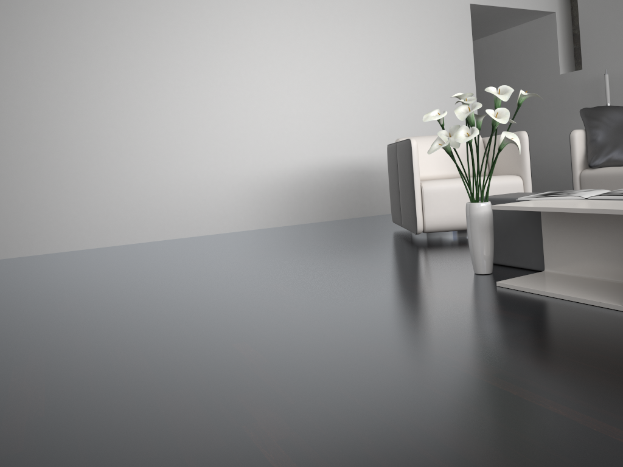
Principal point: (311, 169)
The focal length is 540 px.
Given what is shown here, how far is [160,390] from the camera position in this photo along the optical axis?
1276mm

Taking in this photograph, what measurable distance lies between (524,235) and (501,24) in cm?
550

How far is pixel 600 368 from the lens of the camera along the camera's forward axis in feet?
4.04

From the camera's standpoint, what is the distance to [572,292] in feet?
6.08

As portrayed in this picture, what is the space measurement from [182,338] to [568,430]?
113 cm

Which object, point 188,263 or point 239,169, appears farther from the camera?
point 239,169

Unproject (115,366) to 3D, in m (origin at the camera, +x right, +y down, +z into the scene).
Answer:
(-0.54, 0.54, 1.47)

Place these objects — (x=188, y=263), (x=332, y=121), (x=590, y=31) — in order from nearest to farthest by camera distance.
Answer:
(x=188, y=263)
(x=332, y=121)
(x=590, y=31)

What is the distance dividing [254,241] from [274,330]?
92.1 inches

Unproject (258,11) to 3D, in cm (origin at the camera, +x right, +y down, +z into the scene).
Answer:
(-48, -146, 493)

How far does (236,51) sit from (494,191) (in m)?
2.62

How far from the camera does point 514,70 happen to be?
7.33 metres

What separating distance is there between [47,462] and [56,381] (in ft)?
1.46

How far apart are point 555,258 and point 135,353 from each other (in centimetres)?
163

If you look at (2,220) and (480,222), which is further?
(2,220)

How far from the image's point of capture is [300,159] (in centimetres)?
507

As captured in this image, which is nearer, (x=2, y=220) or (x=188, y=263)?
(x=188, y=263)

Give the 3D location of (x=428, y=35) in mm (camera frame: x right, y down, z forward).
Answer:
(1259, -1445, 5789)

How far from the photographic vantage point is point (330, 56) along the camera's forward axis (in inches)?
207

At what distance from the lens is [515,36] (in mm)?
7283

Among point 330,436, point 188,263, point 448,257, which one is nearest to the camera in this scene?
point 330,436

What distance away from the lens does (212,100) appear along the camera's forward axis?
4714mm

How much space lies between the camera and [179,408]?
1.17 m
